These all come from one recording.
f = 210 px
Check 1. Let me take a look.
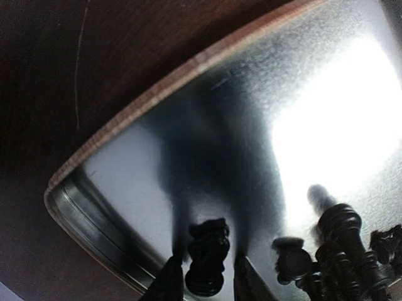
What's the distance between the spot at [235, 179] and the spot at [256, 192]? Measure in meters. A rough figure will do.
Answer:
0.01 m
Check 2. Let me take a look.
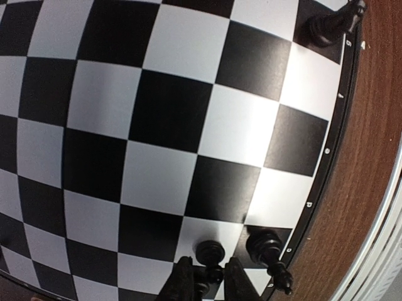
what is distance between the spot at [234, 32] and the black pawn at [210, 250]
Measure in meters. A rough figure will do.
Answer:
0.10 m
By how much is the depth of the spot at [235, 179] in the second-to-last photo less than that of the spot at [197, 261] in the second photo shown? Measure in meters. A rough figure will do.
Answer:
0.03 m
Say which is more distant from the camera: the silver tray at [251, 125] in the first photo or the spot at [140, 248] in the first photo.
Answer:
the spot at [140, 248] in the first photo
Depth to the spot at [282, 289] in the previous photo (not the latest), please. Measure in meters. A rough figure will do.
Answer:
0.10 m
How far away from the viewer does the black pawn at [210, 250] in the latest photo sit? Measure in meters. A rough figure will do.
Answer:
0.10 m
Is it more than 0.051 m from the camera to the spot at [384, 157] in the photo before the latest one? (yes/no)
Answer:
yes
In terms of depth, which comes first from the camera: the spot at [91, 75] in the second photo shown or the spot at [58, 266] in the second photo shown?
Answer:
the spot at [91, 75] in the second photo shown
